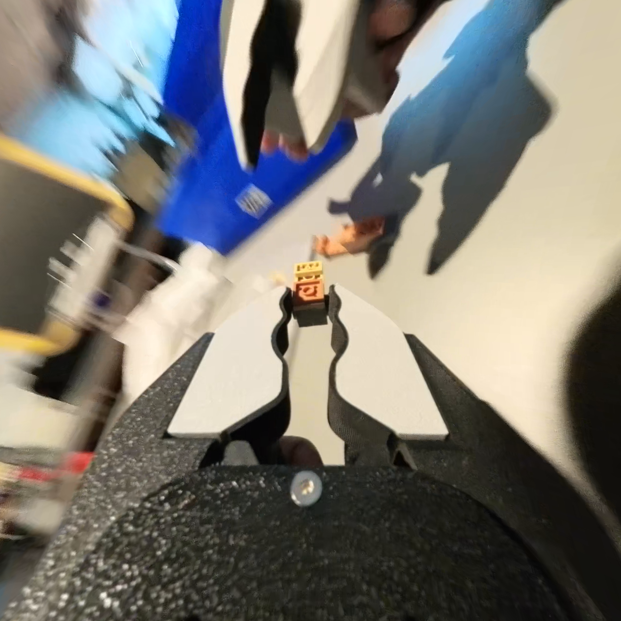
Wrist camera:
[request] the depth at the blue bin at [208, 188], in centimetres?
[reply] 33.7
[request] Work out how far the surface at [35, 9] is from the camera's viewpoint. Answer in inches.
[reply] 166.2
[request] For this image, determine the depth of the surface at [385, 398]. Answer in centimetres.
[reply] 7.1
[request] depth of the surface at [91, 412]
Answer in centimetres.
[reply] 142.0
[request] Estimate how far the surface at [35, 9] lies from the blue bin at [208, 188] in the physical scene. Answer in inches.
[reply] 294.7
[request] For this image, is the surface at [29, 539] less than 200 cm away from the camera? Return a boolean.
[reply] False
